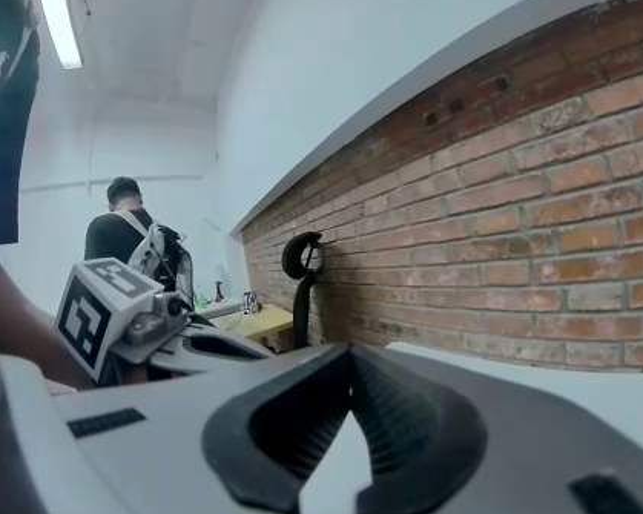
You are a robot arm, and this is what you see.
farther from camera (pixel x=494, y=402 vs pixel x=313, y=315):
pixel x=313, y=315
greater camera distance (pixel x=534, y=217, pixel x=448, y=232):
pixel x=448, y=232
pixel x=198, y=289 observed depth:
2105 millimeters
pixel x=528, y=295 depth from viewpoint:
351 millimeters
Euclidean pixel x=528, y=295–pixel x=448, y=232:
229 millimeters
